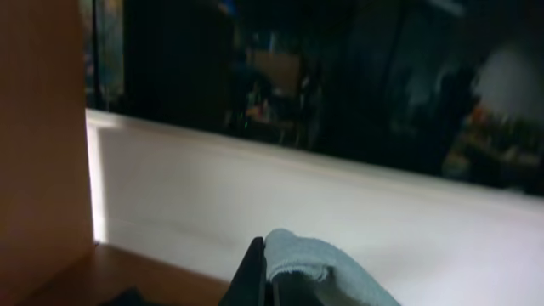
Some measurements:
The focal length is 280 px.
Pick the farther one: the point at (135,258) or the point at (409,55). The more distant is the point at (135,258).
What depth would a depth sensor at the camera report for the point at (53,150)? About 608 mm from the camera.
I want to know how far the point at (439,266) is from the camera. Around 597 mm.
